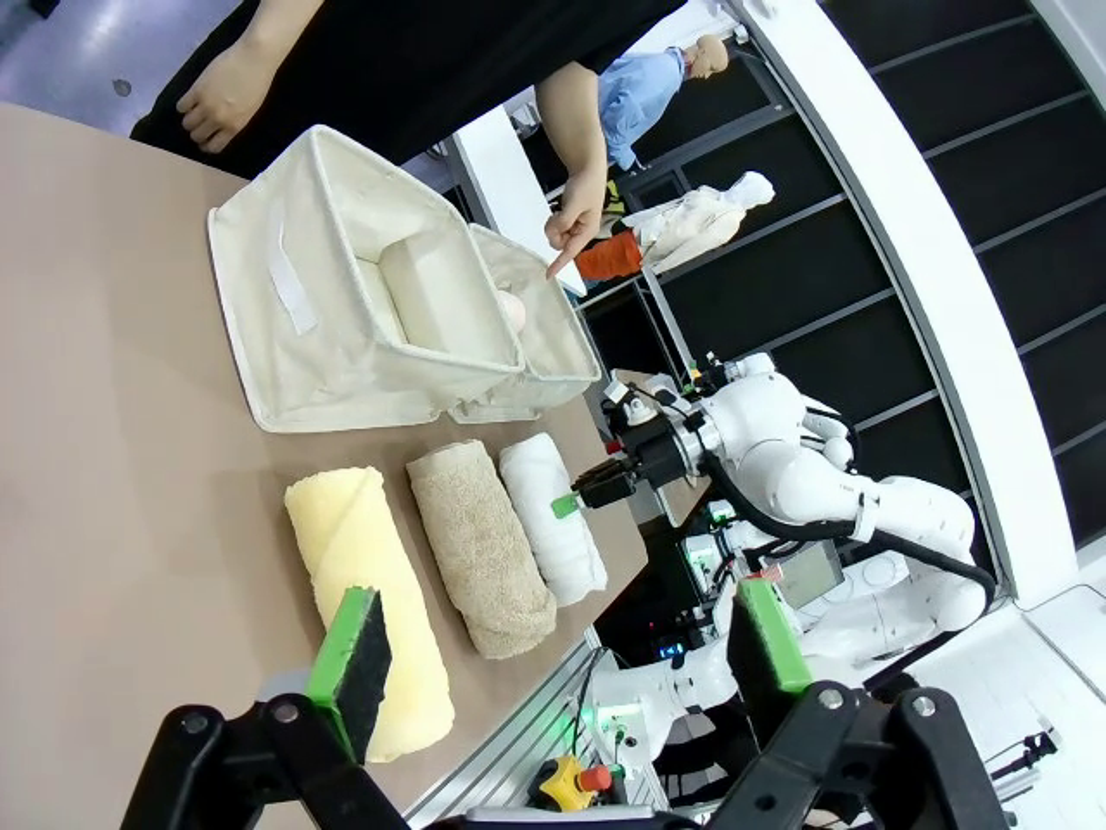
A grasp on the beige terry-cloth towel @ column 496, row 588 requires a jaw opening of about 8.8 cm.
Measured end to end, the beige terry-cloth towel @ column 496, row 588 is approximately 20.4 cm.
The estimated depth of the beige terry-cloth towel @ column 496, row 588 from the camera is 55.9 cm.
